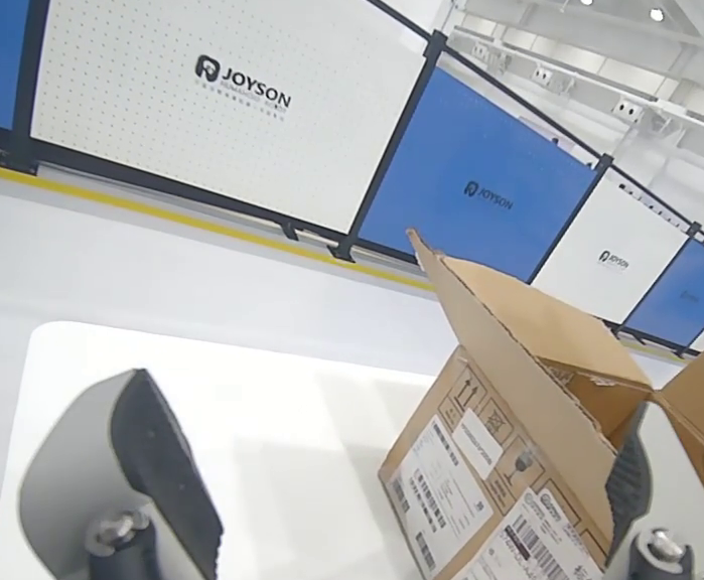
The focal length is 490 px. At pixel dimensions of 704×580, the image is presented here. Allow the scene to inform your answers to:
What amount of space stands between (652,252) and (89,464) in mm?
4272

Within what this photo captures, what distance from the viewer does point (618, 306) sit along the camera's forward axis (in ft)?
12.56

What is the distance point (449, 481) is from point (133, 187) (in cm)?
233.5

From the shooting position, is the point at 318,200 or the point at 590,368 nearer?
the point at 590,368

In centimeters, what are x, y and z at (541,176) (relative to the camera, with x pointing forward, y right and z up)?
(297.1, 114.1, 68.2)

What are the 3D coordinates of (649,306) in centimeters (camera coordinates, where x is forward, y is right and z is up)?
(391.9, 252.8, -11.6)

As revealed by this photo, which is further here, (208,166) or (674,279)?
(674,279)

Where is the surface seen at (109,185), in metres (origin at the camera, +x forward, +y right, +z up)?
(2.273, -1.048, 0.442)

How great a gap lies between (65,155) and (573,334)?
7.297ft

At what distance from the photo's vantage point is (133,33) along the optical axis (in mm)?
2020

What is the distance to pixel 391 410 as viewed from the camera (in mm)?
539

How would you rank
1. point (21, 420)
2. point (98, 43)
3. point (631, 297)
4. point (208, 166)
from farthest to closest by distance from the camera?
point (631, 297), point (208, 166), point (98, 43), point (21, 420)

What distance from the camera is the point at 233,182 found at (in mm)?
2410

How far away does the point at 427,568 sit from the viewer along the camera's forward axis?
0.35 m

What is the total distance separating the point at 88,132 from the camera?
2130 mm

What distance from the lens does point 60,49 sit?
6.491 feet

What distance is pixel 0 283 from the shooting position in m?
1.46

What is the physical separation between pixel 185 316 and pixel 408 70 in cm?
155.2

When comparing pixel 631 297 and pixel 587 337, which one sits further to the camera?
pixel 631 297

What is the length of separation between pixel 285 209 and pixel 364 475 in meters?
2.23

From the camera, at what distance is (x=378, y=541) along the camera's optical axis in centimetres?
37.0

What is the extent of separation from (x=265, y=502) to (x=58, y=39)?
7.084 ft

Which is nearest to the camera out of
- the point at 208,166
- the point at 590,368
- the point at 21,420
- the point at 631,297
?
the point at 21,420
